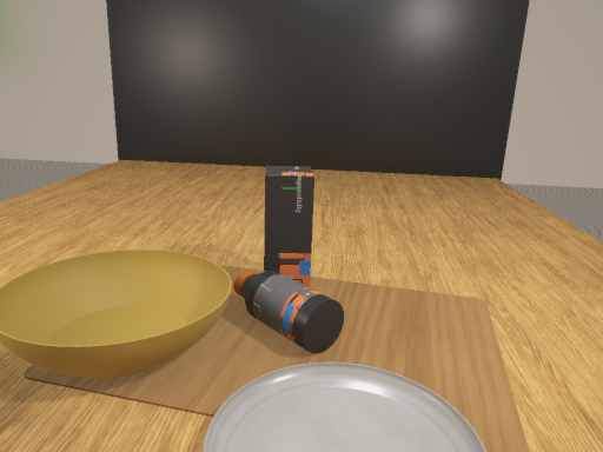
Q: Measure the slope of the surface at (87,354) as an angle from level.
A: 75°.
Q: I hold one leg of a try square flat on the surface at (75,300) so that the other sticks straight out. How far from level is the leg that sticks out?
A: 46°.
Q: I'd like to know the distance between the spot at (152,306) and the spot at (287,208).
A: 7.2 inches.
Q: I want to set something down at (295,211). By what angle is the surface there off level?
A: 90°.
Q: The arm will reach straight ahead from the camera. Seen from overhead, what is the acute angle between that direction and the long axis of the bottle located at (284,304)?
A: 42°.
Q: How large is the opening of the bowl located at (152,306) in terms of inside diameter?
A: 8.2 inches.
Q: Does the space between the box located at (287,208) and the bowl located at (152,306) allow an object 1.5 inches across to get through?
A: Yes.
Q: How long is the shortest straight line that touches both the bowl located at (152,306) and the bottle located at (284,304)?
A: 0.9 inches.
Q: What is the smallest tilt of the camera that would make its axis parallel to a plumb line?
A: 73°.
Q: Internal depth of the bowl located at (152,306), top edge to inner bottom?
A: 2.0 inches.
